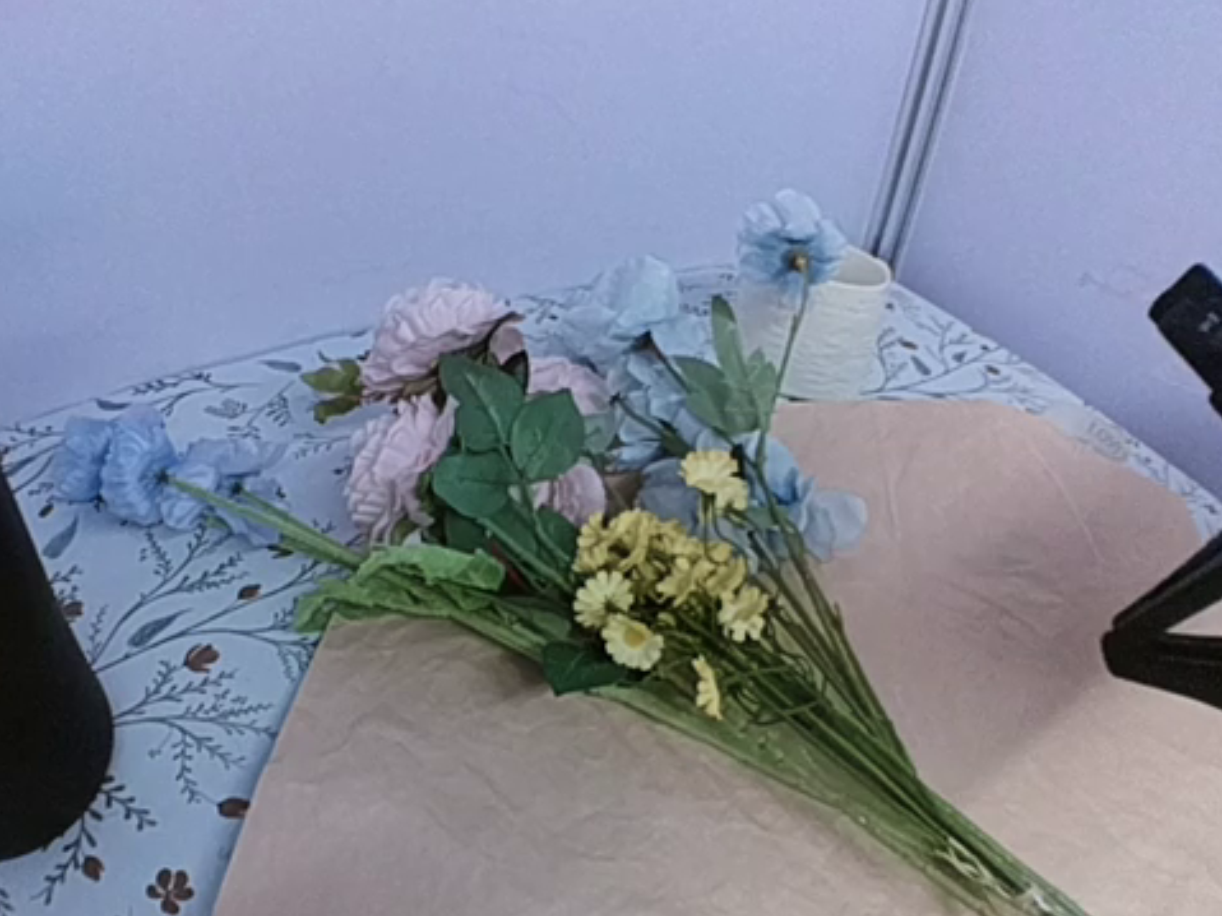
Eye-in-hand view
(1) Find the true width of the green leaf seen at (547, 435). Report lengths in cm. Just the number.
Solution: 3
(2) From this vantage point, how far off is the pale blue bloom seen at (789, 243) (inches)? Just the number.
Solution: 17
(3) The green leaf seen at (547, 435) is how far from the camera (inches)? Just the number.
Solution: 14
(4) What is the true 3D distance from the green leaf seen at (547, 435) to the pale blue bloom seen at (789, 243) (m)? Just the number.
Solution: 0.18
